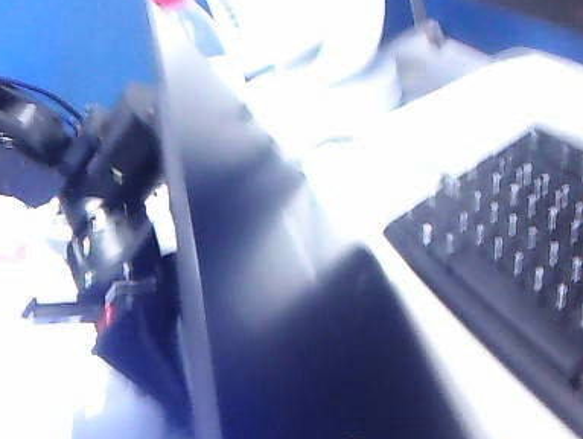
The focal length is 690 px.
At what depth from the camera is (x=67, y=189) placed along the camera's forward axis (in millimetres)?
463

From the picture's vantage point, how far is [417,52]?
899mm

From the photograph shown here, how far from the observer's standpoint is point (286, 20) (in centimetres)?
68.9

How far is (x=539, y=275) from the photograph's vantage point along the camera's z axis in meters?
0.42

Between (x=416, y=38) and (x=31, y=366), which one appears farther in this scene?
(x=416, y=38)

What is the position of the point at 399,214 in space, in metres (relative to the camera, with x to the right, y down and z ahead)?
(0.079, -0.004, 0.521)

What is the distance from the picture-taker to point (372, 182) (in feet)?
1.93

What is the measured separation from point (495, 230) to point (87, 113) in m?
0.29

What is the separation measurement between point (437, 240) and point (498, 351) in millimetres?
97

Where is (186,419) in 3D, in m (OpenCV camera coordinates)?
(-0.065, 0.124, 0.433)

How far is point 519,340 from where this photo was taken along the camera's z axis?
402mm

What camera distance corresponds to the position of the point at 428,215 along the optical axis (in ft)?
1.65

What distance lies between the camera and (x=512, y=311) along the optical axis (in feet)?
1.35

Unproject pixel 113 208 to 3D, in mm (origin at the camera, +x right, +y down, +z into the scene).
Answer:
(-120, -7, 458)

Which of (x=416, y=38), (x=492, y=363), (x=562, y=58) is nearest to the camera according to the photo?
(x=492, y=363)

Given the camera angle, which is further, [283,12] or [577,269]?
[283,12]

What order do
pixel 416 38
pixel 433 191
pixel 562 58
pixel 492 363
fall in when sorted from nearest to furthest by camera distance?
pixel 492 363 → pixel 433 191 → pixel 562 58 → pixel 416 38

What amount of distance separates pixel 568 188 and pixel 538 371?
0.14 metres

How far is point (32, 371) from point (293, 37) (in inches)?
16.02

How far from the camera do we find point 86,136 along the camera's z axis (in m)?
0.46

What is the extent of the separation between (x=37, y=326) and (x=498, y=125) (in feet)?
1.40

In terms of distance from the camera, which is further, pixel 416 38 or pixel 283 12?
pixel 416 38
